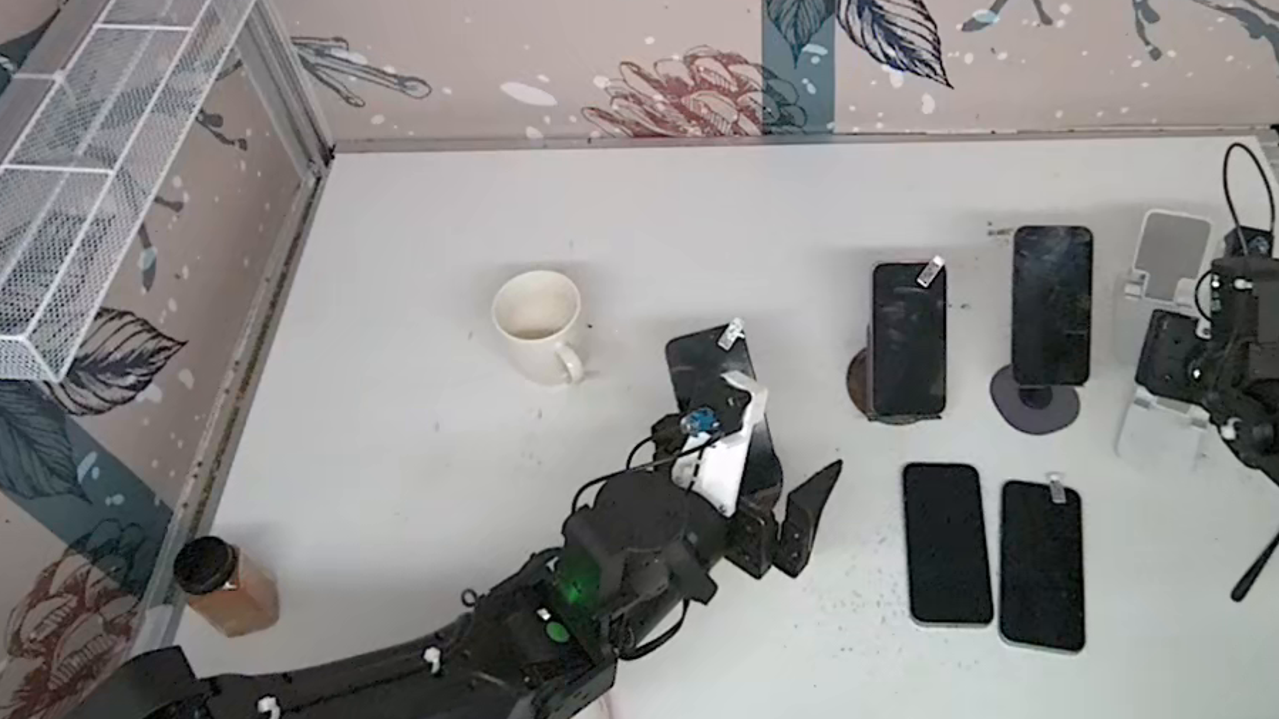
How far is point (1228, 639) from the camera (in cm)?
87.5
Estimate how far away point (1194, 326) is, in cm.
82.9
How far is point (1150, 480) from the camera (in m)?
0.949
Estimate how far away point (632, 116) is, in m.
1.262
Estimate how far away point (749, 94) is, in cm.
124.0
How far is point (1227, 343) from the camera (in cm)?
73.1
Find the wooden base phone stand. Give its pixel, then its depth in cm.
(855, 373), 102.1 cm
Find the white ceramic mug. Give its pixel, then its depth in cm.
(537, 311), 100.2 cm
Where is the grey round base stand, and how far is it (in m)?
(1039, 407), 1.004 m
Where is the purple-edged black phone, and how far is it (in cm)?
(908, 321), 95.7 cm
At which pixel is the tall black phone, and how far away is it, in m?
(1052, 322), 0.943 m
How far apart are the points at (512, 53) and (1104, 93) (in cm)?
69.5
